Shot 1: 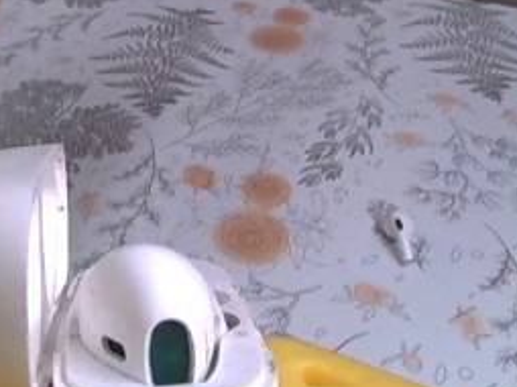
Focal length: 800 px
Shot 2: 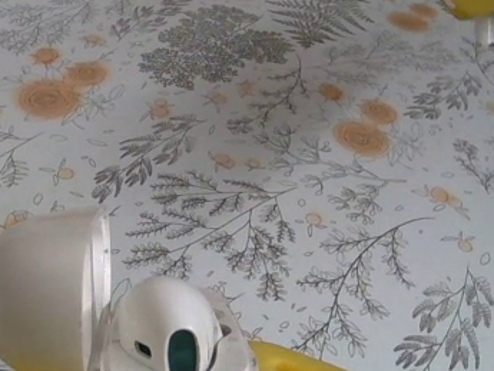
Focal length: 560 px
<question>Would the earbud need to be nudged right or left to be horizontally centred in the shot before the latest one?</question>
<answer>Right.</answer>
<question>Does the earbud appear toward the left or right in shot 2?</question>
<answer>Left.</answer>
